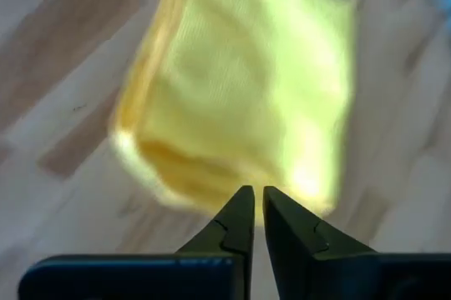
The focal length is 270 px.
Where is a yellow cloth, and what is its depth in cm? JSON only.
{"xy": [229, 119], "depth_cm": 20.5}
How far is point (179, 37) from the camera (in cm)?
20.2
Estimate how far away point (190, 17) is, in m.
0.208
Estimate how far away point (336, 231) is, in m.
0.068
